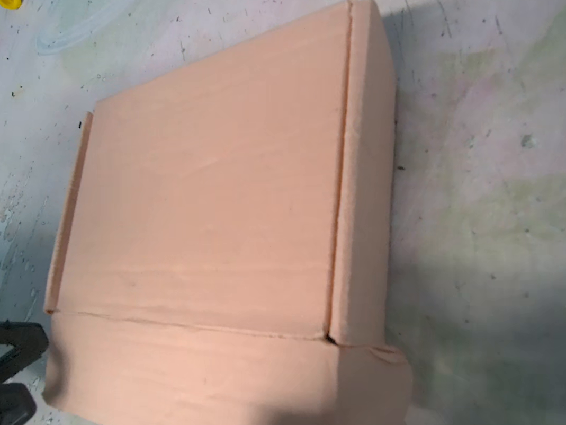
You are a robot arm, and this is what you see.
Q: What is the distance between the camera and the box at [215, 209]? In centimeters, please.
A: 13.0 centimetres
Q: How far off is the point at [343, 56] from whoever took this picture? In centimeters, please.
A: 11.8 centimetres
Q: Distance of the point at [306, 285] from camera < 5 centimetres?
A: nope
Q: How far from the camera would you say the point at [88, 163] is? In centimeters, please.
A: 18.8 centimetres
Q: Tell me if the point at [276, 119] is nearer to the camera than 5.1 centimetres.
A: nope
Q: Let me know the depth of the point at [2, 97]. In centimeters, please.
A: 40.0 centimetres
